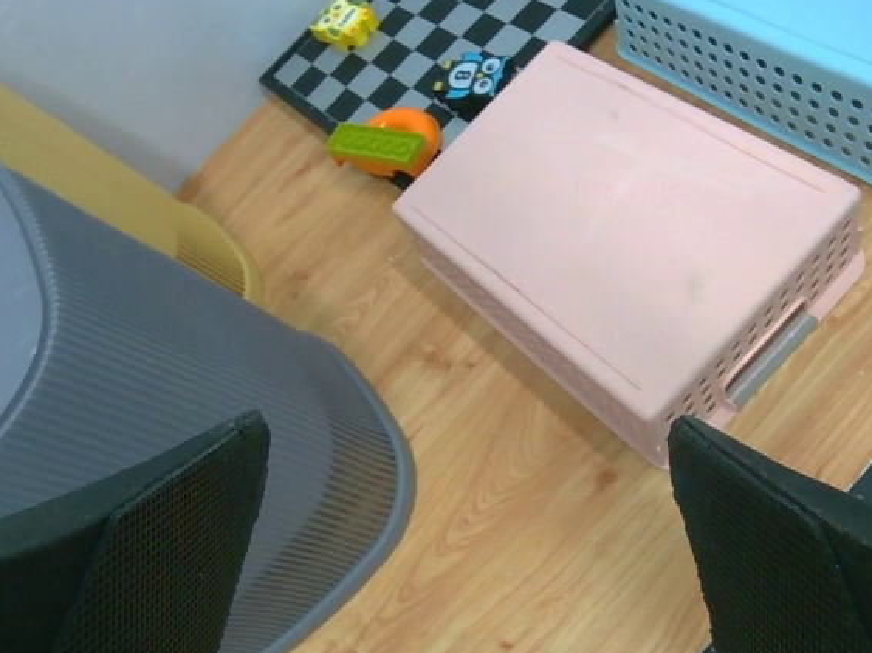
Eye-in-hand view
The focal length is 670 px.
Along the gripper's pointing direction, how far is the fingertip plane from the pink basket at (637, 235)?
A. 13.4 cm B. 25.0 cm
B. 25.0 cm

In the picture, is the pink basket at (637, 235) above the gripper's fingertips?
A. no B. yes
B. yes

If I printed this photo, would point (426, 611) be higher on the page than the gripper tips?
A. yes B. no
B. no

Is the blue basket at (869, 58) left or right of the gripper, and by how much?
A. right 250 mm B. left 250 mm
A. right 250 mm

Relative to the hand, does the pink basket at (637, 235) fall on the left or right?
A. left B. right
B. right

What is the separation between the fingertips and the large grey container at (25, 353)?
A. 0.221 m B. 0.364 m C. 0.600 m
A. 0.221 m

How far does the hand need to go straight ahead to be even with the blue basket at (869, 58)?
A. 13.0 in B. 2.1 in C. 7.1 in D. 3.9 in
A. 13.0 in

